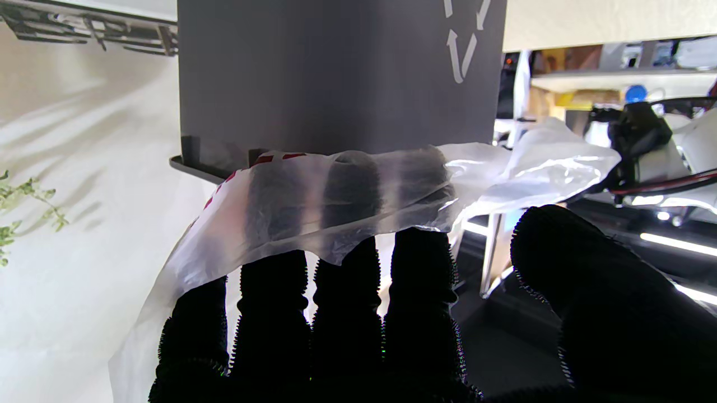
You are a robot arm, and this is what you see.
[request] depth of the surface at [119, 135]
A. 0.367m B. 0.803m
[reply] A. 0.367m
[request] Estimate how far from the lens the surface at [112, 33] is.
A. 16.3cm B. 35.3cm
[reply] B. 35.3cm
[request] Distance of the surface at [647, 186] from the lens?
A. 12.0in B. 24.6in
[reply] A. 12.0in
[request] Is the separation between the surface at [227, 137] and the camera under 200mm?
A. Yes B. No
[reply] A. Yes
